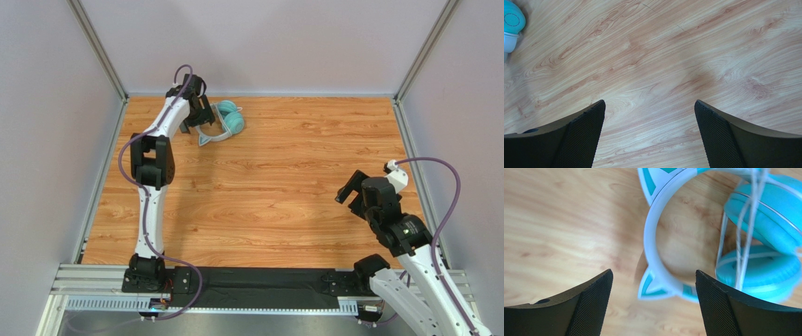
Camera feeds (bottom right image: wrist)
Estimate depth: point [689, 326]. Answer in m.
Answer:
0.265 m
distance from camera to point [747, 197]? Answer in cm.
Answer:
15.0 cm
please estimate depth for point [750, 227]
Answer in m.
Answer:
0.158 m
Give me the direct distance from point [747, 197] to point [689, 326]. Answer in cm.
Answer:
22.0 cm
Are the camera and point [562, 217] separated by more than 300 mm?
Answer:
No
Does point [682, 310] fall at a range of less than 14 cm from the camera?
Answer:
No
